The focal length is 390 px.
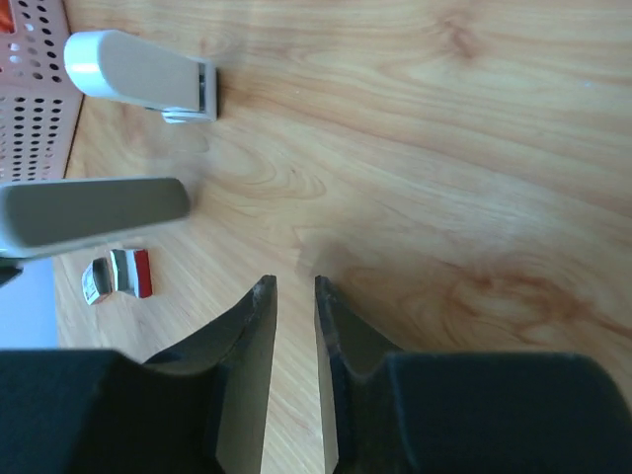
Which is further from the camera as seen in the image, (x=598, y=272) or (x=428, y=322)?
(x=428, y=322)

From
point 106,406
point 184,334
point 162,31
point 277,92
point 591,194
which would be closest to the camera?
point 106,406

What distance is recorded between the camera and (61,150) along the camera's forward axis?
467mm

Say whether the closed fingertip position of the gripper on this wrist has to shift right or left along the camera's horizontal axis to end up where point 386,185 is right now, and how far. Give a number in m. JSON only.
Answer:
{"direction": "right", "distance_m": 0.030}

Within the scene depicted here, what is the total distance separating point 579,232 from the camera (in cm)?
8.6

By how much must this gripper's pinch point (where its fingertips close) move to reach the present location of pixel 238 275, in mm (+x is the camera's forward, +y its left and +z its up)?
(53, 33, -2)

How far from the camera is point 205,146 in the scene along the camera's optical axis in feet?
0.70

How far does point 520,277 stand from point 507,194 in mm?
22

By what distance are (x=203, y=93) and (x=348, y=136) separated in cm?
8.7

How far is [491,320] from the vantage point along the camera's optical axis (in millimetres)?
104

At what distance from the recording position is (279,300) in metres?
0.18

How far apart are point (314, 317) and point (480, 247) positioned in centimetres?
7.4

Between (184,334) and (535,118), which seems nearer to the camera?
(535,118)

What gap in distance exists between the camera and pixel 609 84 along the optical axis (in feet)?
0.26

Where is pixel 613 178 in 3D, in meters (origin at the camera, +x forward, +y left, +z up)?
(0.080, -0.064, 0.012)

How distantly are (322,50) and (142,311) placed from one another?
27.9 centimetres

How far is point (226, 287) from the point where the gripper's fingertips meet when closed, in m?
0.08

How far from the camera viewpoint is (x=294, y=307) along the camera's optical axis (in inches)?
6.64

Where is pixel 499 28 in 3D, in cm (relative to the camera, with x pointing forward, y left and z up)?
(9.4, -4.6, 5.1)

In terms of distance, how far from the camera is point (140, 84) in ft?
0.47

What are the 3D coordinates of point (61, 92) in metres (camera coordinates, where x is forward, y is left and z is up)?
(0.383, 0.253, 0.143)

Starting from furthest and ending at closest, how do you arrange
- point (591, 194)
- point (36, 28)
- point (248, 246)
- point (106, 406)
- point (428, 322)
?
point (36, 28) → point (248, 246) → point (428, 322) → point (591, 194) → point (106, 406)

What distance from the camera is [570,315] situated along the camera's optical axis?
0.09 metres

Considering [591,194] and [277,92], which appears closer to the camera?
[591,194]

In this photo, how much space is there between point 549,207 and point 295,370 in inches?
4.93

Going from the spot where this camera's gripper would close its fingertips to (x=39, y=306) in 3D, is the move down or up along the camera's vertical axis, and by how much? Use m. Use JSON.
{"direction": "down", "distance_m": 0.123}
